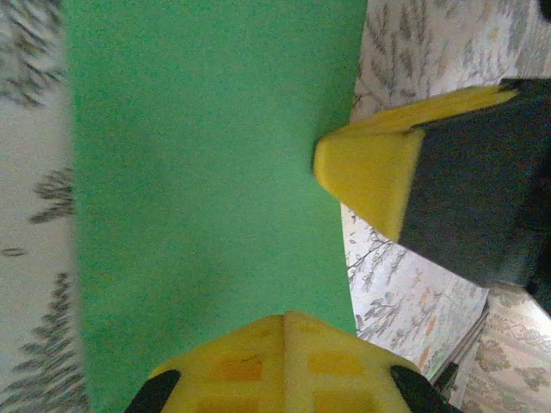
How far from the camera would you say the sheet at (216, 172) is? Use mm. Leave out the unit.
92
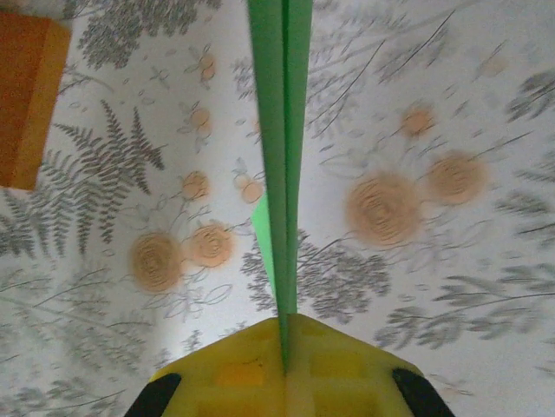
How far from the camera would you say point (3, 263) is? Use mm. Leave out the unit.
250
